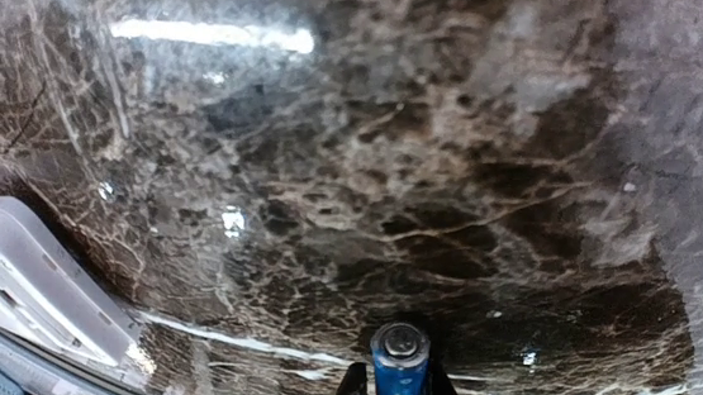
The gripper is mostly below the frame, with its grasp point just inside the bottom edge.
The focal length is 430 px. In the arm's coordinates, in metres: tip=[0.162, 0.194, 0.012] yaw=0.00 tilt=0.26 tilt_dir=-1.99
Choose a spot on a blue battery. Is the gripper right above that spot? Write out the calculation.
Blue battery: pixel (400, 347)
Going straight down, the gripper lands at: (395, 379)
Offset right in the picture: about 0.001 m
Offset up in the picture: about 0.026 m
Picture right, in the arm's axes = (cos(yaw), sin(yaw)) = (cos(0.00), sin(0.00)) = (1.000, 0.000)
Picture up, in the arm's axes = (-sin(yaw), cos(yaw)) = (0.000, 1.000)
Move = offset right * picture right + offset up * picture up = 0.001 * (1.000, 0.000) + 0.026 * (0.000, 1.000) = (0.001, 0.026) m
New position = tip + move = (0.162, 0.194) + (0.001, 0.026) = (0.163, 0.220) m
Distance to move = sqrt(0.001^2 + 0.026^2) = 0.026 m
Lined up (within 0.02 m)? 0.026 >= 0.02, so no
